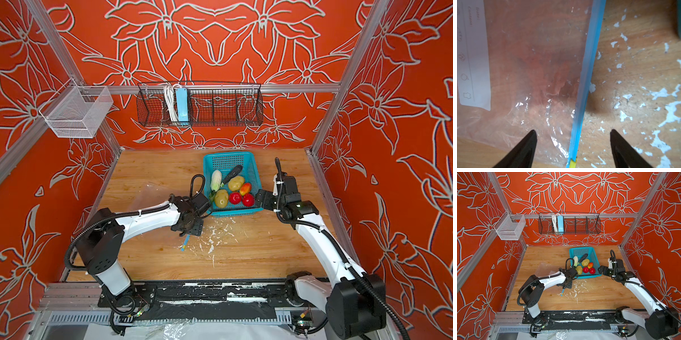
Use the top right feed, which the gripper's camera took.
Input: How much up or down, in gripper terms, separates the jaws' aim from the zip-top bag located at (x=530, y=58) in centimetres? Just the number. Use signs: + is up.
Output: 5.8
Input: Is the gripper more to the left than the zipper located at (x=588, y=65) is? (yes/no)
Output: Yes
Input: Quick check: fingertips to the zipper located at (x=588, y=65), along the approach axis, how far in centimetres? Just the number.
Output: 4.3
